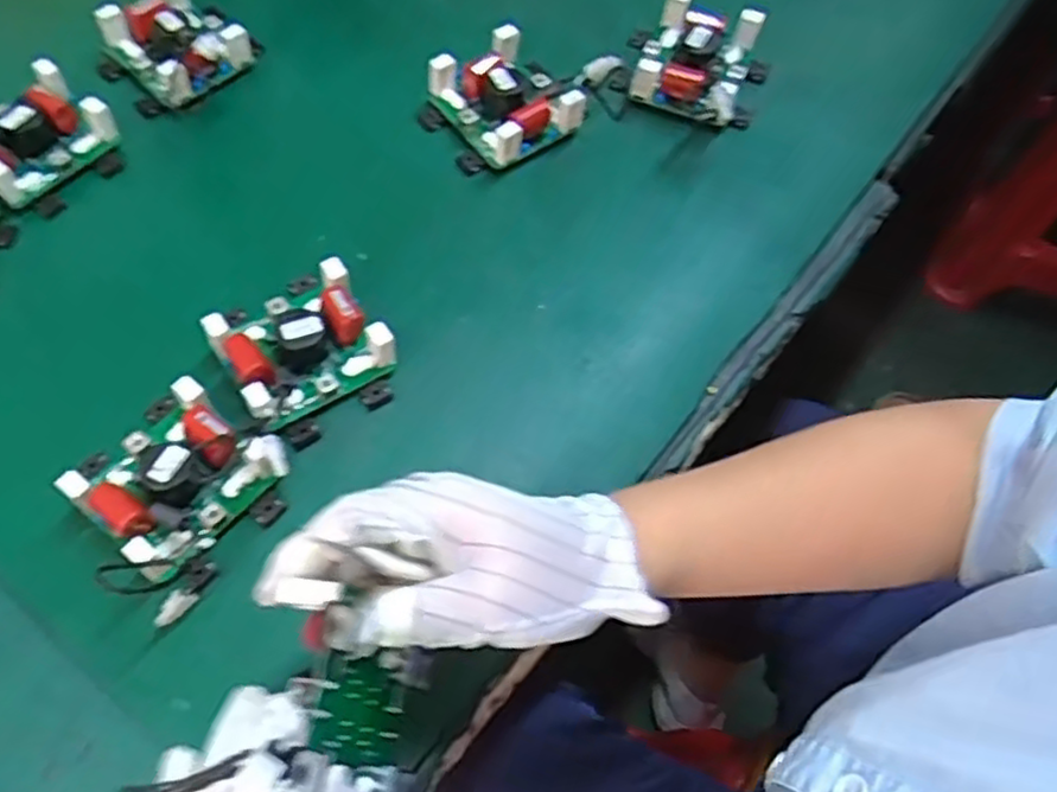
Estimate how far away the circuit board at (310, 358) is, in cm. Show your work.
Edge pixels: (243, 409), (390, 327)
True size ≈ 9.6 cm
Size in pixels = √((390 − 243)² + (409 − 327)²) = 168 px
Focal length ≈ 830 px
Depth = focal length × true size ÷ size in pixels = 830 × 9.6 ÷ 168 = 47.4 cm
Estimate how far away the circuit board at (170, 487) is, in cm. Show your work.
Edge pixels: (273, 433), (120, 594)
True size ≈ 11.5 cm
Size in pixels = √((273 − 120)² + (594 − 433)²) = 222 px
Depth = focal length × true size ÷ size in pixels = 830 × 11.5 ÷ 222 = 43.0 cm
